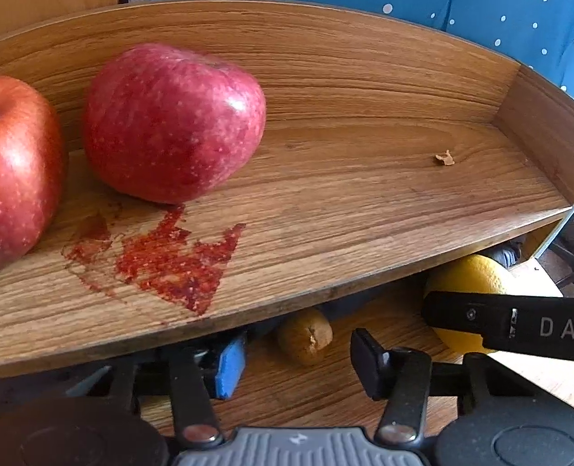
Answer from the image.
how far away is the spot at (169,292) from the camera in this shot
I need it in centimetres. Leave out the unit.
10.7
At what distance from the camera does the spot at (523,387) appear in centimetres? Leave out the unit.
6.7
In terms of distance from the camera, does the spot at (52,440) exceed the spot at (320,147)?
No.
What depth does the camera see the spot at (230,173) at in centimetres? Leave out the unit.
12.0
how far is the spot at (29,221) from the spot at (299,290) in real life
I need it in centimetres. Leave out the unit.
9.8
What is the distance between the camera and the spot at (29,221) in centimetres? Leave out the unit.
8.9
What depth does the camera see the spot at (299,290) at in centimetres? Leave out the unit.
11.6
